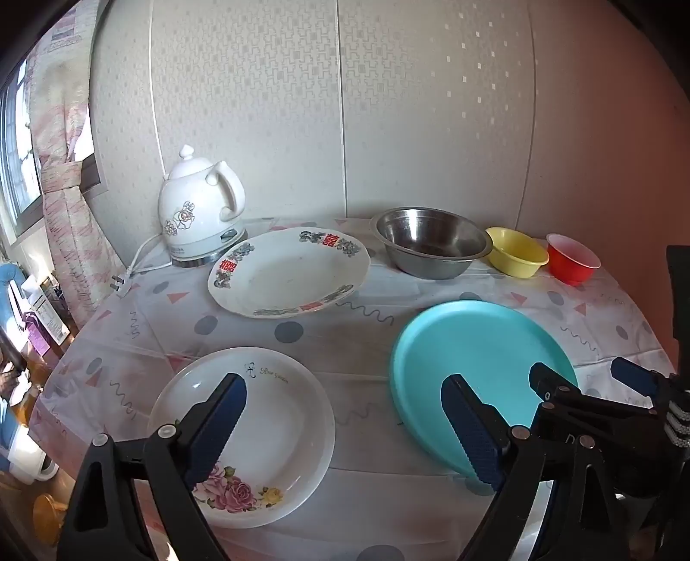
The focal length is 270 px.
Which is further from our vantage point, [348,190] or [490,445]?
[348,190]

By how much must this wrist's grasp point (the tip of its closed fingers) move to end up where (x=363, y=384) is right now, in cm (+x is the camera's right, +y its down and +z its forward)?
(1.8, 3.7, 9.2)

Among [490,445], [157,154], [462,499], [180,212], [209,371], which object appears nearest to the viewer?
[490,445]

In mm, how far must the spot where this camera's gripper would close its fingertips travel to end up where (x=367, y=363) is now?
114

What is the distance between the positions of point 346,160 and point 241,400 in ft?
1.51

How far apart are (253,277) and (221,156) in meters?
0.29

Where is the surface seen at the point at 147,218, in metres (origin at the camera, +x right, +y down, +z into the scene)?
(-0.488, -0.208, 0.503)

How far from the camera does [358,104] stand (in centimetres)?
37.2

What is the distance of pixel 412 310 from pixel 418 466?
174mm

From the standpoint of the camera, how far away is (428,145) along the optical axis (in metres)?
0.41

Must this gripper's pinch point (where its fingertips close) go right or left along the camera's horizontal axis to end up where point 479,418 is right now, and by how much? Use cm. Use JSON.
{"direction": "right", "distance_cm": 4.8}

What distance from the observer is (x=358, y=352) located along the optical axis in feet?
0.82

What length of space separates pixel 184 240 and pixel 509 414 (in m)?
0.48

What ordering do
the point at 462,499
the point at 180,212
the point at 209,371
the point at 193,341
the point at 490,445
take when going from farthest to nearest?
the point at 180,212 → the point at 193,341 → the point at 209,371 → the point at 462,499 → the point at 490,445

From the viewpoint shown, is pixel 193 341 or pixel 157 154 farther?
pixel 157 154

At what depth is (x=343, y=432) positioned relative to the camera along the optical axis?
0.616 feet

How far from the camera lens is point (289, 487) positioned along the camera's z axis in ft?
0.47

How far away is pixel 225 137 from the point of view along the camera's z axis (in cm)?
40.4

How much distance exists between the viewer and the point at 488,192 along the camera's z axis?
18.12 inches

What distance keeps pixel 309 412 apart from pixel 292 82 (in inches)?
19.71

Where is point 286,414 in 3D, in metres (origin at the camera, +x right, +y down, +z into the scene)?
(-0.045, 0.090, 0.197)

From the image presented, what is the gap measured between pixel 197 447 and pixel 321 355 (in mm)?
185

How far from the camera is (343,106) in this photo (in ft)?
1.23

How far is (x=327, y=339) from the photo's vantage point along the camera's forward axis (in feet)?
0.87

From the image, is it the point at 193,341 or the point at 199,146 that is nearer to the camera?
the point at 193,341

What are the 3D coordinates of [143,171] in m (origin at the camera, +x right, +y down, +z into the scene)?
(-0.462, -0.302, 0.426)

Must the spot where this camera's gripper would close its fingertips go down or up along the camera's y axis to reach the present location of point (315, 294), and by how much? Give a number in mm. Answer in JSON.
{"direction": "up", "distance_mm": 43}
